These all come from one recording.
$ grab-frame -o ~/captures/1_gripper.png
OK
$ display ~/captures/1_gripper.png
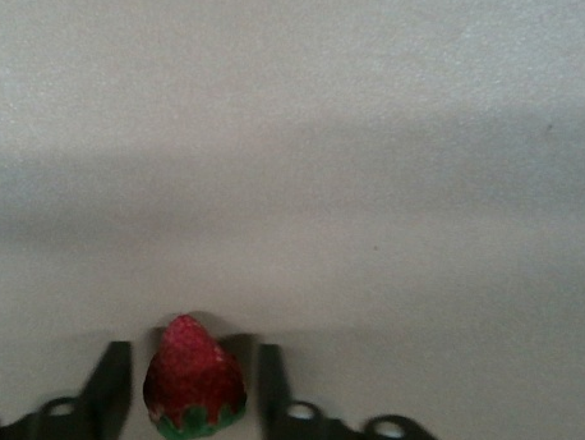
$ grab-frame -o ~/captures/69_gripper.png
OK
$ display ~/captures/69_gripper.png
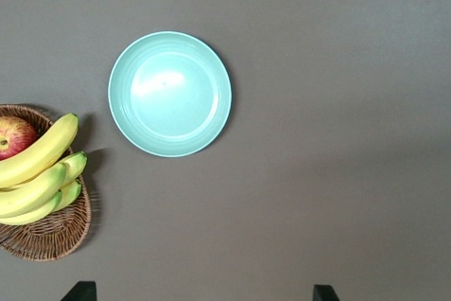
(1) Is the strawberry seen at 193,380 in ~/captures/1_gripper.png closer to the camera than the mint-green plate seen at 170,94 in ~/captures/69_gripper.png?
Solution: Yes.
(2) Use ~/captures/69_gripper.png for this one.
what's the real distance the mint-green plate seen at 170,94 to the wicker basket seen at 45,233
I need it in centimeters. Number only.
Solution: 34.3
